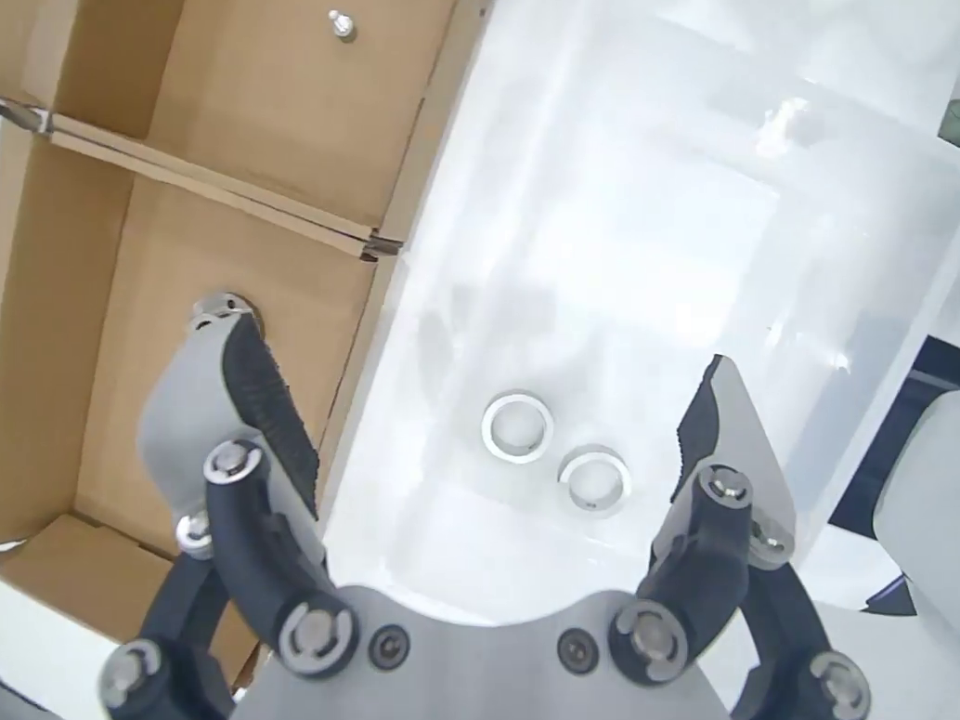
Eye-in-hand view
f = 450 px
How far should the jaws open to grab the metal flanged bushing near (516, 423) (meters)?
0.049
